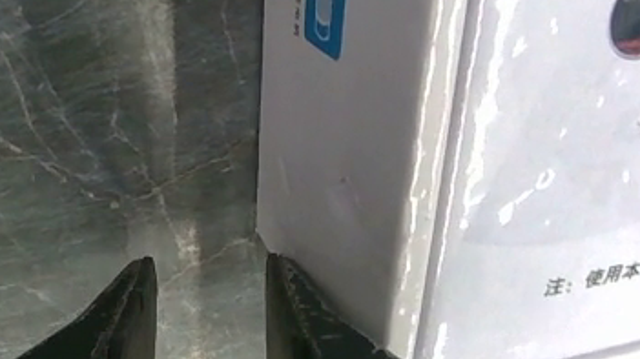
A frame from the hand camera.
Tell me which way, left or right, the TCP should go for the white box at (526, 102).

right

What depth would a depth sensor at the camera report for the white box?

102 millimeters

